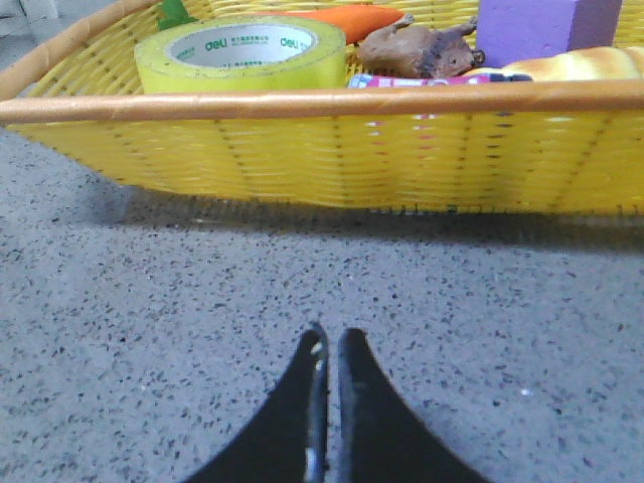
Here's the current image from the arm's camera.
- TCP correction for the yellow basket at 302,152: 0.8 cm left, 3.3 cm up.
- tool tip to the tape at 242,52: 24.5 cm.
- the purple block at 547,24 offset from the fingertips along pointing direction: 21.4 cm.
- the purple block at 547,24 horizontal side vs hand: Right.
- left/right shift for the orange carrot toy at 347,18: 1.9 cm right.
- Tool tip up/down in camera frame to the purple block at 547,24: Up.
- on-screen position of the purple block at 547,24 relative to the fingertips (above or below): Above.
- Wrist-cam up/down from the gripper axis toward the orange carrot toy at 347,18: Up.
